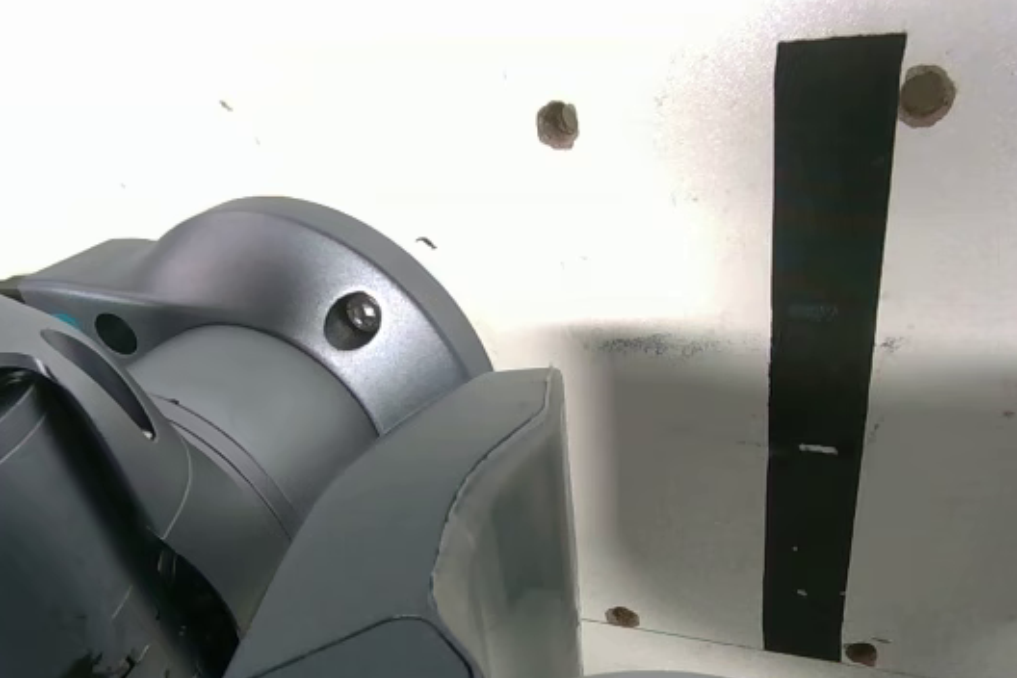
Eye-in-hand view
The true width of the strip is 0.020 m.
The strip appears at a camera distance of 0.152 m.
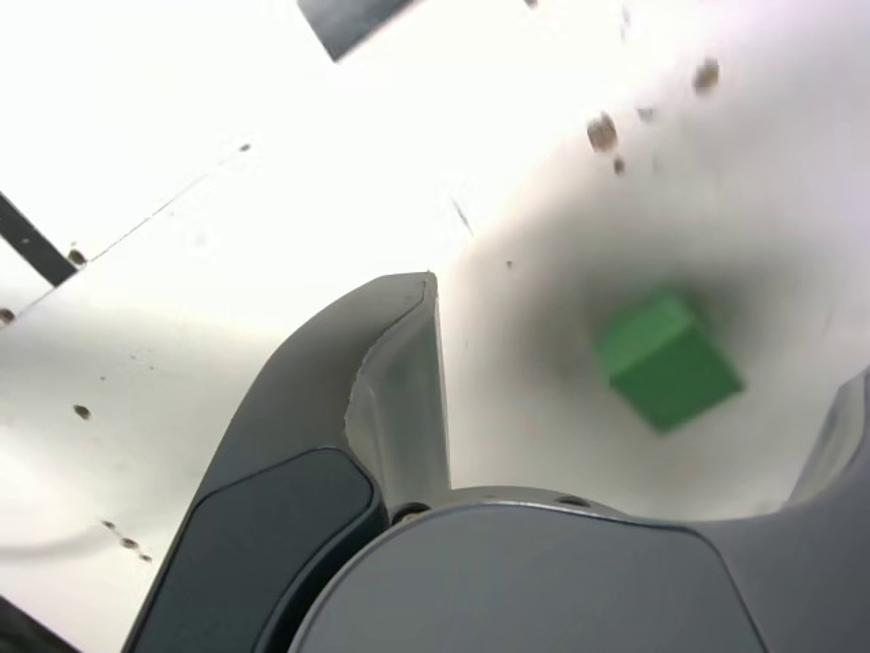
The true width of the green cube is 0.041 m.
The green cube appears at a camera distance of 0.212 m.
